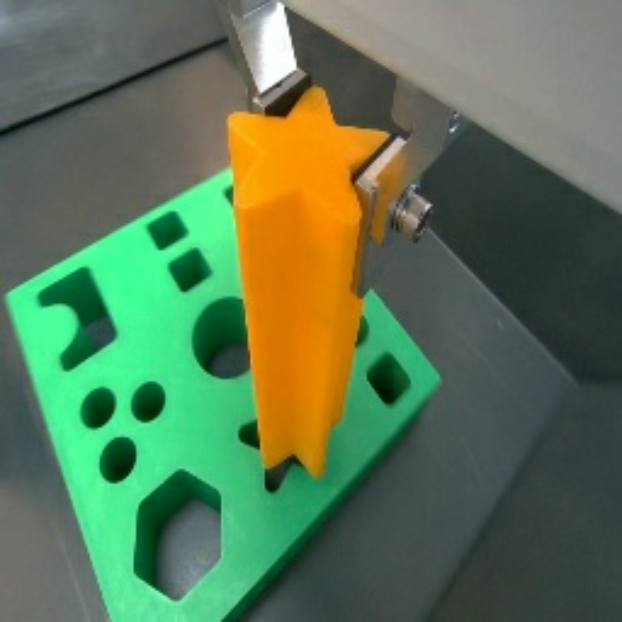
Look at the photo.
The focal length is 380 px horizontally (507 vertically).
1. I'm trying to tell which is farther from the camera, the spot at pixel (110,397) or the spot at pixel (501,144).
The spot at pixel (501,144).
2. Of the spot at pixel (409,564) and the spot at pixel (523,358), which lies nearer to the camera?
The spot at pixel (409,564).
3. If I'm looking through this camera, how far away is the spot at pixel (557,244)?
About 31.3 centimeters.
